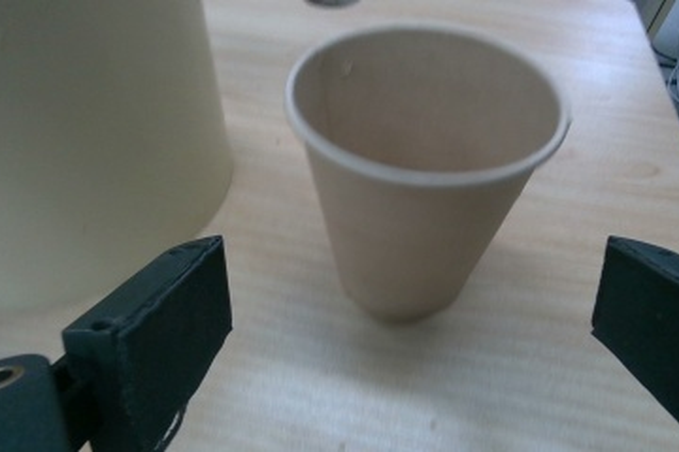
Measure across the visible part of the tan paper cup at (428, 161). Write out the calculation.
Real span ≈ 7.2 cm
Edge pixels: (319, 196), (567, 117)
Apparent span = sqrt((567 - 319)^2 + (196 - 117)^2) = 260 px
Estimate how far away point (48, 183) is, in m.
0.12
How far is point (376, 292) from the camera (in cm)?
14.1
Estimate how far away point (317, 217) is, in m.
0.19
